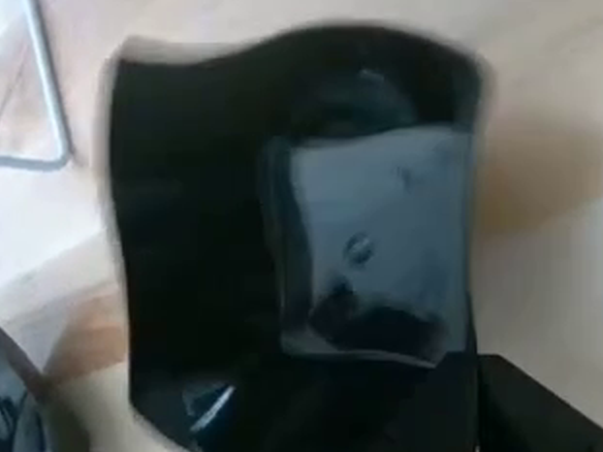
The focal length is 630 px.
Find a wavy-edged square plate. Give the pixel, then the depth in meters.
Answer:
[287, 251], 0.129 meters

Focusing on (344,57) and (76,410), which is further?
(76,410)

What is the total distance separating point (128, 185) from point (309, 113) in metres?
0.043

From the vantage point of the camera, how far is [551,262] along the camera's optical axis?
0.406 ft

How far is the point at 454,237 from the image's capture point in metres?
0.116

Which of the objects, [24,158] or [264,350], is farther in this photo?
[24,158]

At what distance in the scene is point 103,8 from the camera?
0.225m

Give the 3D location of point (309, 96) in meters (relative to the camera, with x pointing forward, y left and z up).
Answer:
(0.125, -0.002, 0.025)

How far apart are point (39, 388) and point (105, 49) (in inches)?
4.58

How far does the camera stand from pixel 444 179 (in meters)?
0.116

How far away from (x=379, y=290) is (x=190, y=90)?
0.185 feet

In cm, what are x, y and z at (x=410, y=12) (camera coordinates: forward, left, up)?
(14.8, -2.6, 5.0)

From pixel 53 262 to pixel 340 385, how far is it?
0.156 m

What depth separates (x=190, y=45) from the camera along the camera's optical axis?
0.197 meters

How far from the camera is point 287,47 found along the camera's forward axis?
0.414ft

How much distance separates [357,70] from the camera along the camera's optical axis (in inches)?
4.74

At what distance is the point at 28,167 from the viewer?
256mm
